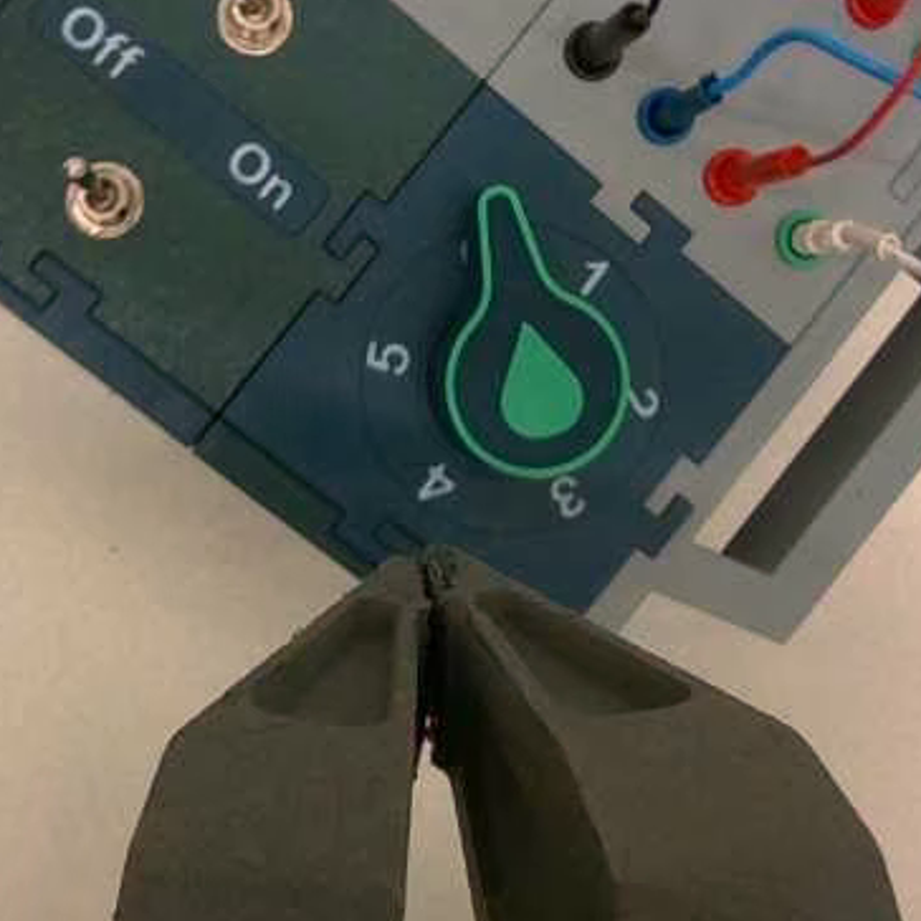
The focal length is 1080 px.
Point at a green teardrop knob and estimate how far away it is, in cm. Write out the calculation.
Location: (530, 365)
Opposite edges: (460, 321), (627, 354)
Apparent size = sqrt((627 - 460)**2 + (354 - 321)**2) = 170 px
True size ~ 3.8 cm
Depth = focal length * true size / apparent size = 1080 * 3.8 / 170 = 24.1 cm
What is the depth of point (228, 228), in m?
0.249
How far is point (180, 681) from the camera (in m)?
0.342
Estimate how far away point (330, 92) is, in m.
0.250
